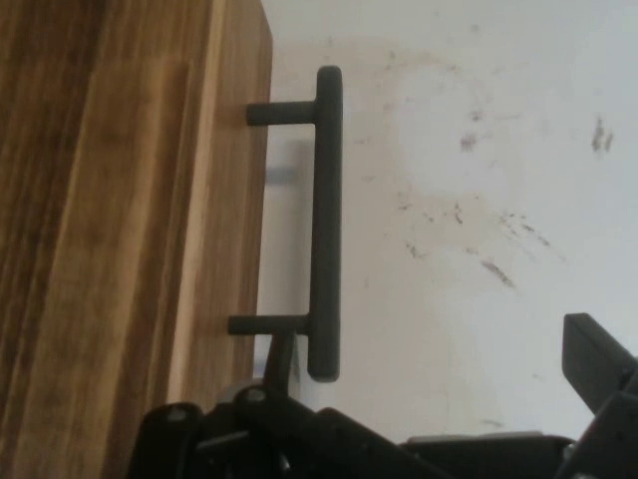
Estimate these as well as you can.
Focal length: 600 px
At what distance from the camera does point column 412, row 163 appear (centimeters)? 40.0 centimeters
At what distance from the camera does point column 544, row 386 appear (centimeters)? 33.3 centimeters
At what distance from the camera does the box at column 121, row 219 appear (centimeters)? 25.4 centimeters
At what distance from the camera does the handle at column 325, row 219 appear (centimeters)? 32.6 centimeters
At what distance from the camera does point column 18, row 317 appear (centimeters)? 24.5 centimeters
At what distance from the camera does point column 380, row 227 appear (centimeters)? 38.5 centimeters
